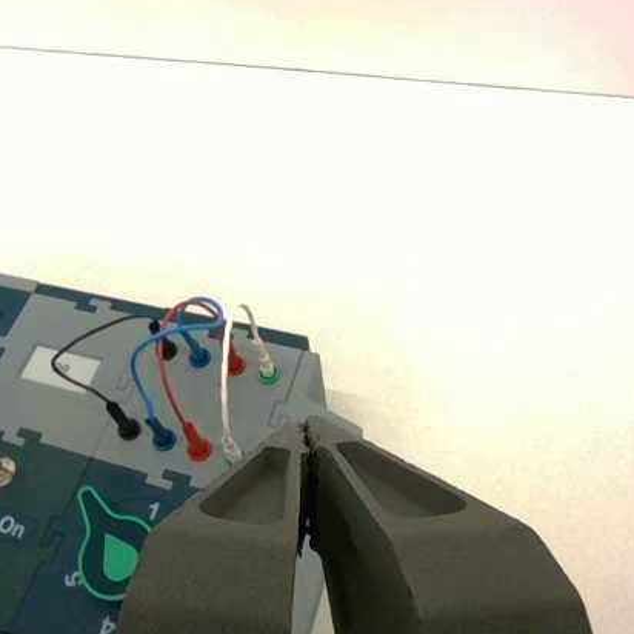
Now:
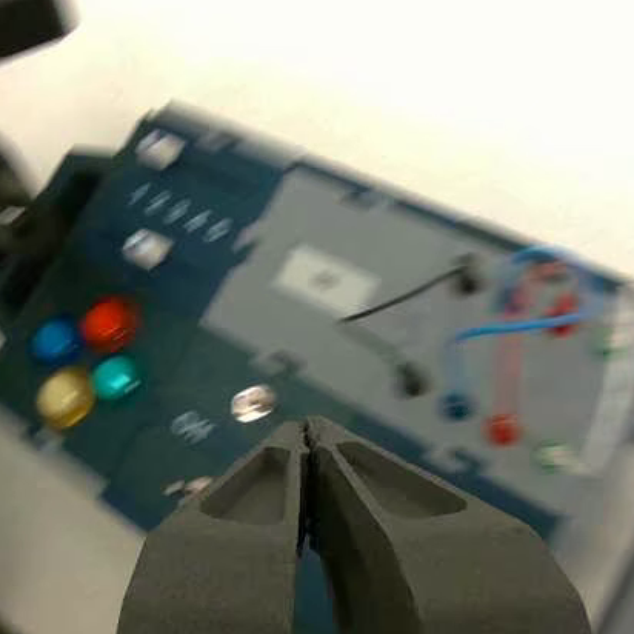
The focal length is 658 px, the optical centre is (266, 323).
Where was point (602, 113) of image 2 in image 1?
[276, 240]
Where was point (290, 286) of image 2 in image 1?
[35, 375]
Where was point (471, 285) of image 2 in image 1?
[171, 350]
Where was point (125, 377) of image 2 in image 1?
out of view
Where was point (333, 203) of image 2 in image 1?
[70, 310]
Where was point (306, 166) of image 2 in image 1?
[47, 288]
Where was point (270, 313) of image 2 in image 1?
[15, 399]
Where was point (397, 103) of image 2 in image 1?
[131, 252]
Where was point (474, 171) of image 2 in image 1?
[190, 290]
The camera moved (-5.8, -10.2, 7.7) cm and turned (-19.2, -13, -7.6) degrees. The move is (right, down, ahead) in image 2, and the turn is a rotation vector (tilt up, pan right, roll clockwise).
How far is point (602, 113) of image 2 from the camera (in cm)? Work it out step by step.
Same point in image 1: (276, 240)
Lens distortion: small
With the camera's turn undone = (276, 240) rotated by (19.2, 13, 7.6) degrees = (468, 2)
Shift in x = 468 - 602 = -134 px
Pixels from centre = 468 - 266 = 202 px
Depth = (focal length · move right - pixels from centre · move ahead) / shift = (658 · (-5.8) - 202 · 7.7) / (-134) = (-3816.4 - 1555.4) / (-134) = -5371.8 / (-134) = 40.1 cm
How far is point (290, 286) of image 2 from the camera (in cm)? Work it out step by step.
Same point in image 1: (35, 375)
Lens distortion: small
With the camera's turn undone = (35, 375) rotated by (19.2, 13, 7.6) degrees = (198, 132)
Shift in y = 132 - 286 = -154 px
Pixels from centre = 132 - 323 = -191 px
Depth = (focal length · move down - pixels from centre · move ahead) / shift = (658 · (-10.2) - (-191) · 7.7) / (-154) = (-6711.6 - (-1470.7)) / (-154) = -5240.9 / (-154) = 34.0 cm
